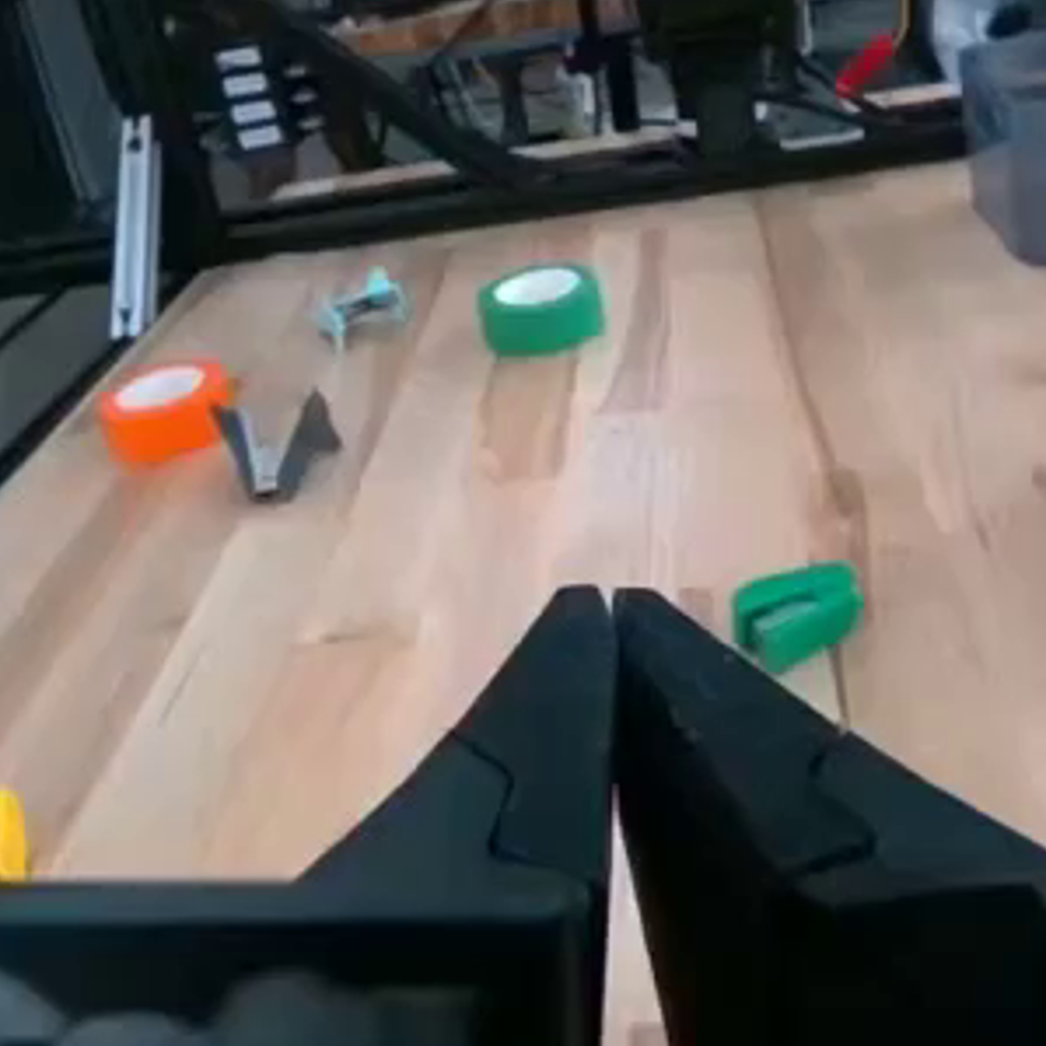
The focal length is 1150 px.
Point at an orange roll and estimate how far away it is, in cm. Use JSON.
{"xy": [159, 425], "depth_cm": 52.7}
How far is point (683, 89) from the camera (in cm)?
70.4
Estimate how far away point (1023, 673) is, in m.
0.318
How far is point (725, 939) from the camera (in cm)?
7.3
